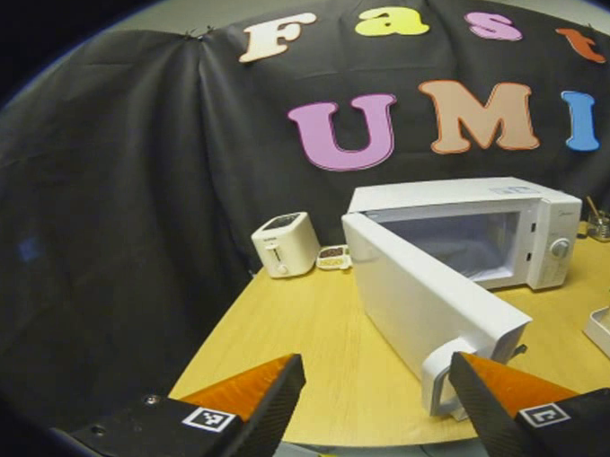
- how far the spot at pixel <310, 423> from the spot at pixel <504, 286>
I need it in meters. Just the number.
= 0.462
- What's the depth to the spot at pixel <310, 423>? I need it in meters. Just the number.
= 0.288
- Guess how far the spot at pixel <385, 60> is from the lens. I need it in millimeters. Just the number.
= 638
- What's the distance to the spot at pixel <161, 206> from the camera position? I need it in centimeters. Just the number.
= 74.2
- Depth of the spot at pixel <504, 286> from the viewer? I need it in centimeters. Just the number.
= 45.8
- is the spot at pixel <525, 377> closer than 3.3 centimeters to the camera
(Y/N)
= N
